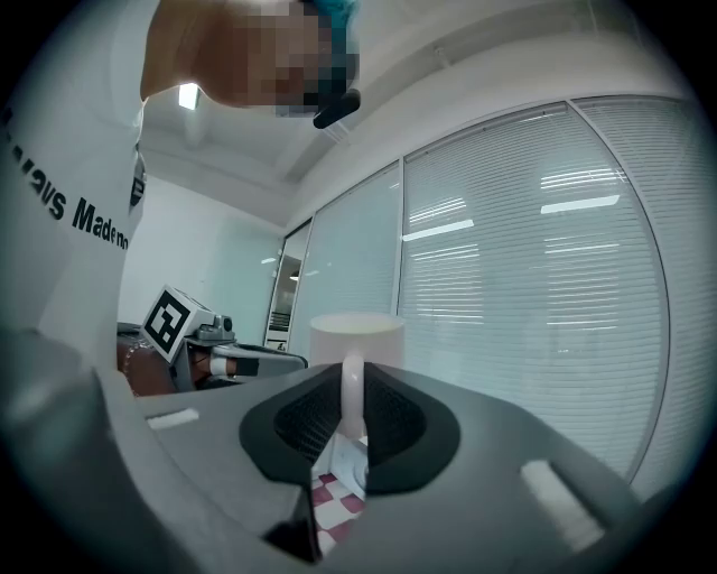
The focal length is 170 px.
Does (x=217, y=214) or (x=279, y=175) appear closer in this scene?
(x=217, y=214)

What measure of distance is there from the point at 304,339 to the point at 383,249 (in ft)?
3.498

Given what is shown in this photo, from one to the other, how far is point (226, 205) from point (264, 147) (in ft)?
3.862

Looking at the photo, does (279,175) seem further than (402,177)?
Yes

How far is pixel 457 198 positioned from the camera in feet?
2.383

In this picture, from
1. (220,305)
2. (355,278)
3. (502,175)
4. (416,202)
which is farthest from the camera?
(220,305)

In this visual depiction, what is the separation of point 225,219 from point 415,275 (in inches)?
116.87

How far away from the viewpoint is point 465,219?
0.685m

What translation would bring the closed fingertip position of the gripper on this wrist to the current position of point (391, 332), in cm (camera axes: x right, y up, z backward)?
(2.8, 2.1, -0.5)

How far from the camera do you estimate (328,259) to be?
4.744 ft

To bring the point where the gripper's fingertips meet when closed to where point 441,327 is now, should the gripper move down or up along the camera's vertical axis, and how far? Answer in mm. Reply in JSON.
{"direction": "down", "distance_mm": 133}

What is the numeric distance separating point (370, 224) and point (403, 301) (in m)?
0.620

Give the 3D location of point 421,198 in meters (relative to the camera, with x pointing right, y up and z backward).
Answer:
(0.356, 0.497, -0.888)

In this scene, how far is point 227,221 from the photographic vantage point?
221.4 centimetres

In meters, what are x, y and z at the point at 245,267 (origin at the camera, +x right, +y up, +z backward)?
(-1.793, 0.272, -2.348)

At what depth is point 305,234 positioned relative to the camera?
2294mm

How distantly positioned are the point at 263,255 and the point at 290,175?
1633 millimetres

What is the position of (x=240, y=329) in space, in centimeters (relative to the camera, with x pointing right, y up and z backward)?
(-182.4, -67.4, -221.2)

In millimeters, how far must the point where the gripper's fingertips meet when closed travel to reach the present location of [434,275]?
746

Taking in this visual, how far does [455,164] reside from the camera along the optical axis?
0.755 metres

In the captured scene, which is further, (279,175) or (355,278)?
(279,175)

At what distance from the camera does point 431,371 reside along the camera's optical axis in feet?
2.148

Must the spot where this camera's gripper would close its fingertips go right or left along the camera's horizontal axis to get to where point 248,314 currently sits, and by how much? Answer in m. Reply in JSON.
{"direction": "left", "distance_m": 1.718}

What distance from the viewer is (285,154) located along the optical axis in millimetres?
2275

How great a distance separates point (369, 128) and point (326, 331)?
239.0cm

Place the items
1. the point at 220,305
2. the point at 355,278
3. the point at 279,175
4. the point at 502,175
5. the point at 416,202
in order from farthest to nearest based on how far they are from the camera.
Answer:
the point at 279,175 > the point at 220,305 > the point at 355,278 > the point at 416,202 > the point at 502,175

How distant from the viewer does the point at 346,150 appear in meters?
1.806
